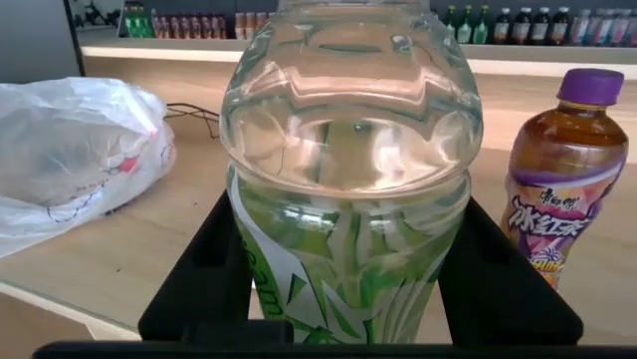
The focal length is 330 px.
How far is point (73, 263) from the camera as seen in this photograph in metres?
0.39

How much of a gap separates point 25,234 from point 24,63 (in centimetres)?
51.1

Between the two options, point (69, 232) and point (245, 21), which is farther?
point (245, 21)

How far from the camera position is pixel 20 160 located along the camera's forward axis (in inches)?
21.53

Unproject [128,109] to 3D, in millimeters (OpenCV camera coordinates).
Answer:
(-331, -124, 565)

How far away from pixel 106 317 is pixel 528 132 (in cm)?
41.1

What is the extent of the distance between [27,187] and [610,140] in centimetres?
73.4

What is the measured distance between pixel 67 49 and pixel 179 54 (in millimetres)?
272

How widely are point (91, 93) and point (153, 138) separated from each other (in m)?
0.17

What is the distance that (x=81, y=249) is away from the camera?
16.17 inches

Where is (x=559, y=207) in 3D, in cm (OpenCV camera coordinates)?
(16.0, 1.9, 21.3)

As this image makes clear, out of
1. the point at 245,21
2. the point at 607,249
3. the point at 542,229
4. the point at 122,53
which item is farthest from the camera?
the point at 245,21

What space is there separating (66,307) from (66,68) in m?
0.59

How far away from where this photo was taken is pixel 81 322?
326mm

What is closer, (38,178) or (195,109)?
(38,178)

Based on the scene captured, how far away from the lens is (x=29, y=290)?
0.36 m

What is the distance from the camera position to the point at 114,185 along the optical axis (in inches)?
17.88

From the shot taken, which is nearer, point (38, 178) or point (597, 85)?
point (597, 85)

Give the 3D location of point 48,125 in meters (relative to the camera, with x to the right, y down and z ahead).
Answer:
(-0.463, -0.094, 0.553)

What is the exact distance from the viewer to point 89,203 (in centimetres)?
43.7

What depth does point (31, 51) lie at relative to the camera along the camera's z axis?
2.284ft

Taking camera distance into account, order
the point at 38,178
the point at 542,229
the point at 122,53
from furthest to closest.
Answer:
the point at 122,53 > the point at 38,178 > the point at 542,229

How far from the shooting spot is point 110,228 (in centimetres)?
44.4
